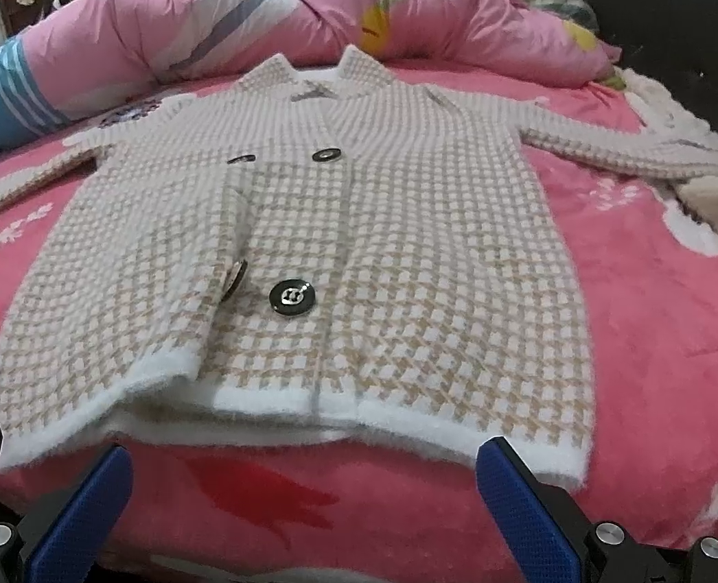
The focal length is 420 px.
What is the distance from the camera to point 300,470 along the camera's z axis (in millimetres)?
185

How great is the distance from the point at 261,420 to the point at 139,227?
0.19 metres

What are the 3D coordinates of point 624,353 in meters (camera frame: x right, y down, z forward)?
(0.167, 0.034, 0.221)

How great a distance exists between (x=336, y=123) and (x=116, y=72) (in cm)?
43.3

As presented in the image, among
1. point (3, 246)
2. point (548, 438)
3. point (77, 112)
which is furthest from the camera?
point (77, 112)

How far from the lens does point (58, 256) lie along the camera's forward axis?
28.1 cm

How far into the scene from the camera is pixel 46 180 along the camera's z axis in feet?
1.30

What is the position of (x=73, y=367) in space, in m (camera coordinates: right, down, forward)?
(-0.161, 0.041, 0.196)

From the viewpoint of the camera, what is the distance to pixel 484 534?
17.8 centimetres

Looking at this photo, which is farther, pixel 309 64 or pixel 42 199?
pixel 309 64

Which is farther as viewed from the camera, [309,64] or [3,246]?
[309,64]

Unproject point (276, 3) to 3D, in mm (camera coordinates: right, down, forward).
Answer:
(-119, -494, 580)

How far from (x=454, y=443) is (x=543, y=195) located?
235mm

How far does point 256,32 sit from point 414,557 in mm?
743

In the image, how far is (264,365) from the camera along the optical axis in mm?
201

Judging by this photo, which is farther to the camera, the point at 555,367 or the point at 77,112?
the point at 77,112

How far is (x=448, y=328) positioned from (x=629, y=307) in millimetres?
149

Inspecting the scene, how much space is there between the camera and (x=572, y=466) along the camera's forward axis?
164 mm

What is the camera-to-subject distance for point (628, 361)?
217 millimetres

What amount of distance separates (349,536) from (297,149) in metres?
0.32

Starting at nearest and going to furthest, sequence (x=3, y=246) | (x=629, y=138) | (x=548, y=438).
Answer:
1. (x=548, y=438)
2. (x=3, y=246)
3. (x=629, y=138)

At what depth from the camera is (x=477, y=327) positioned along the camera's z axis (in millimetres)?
222

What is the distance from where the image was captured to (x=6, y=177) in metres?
0.44
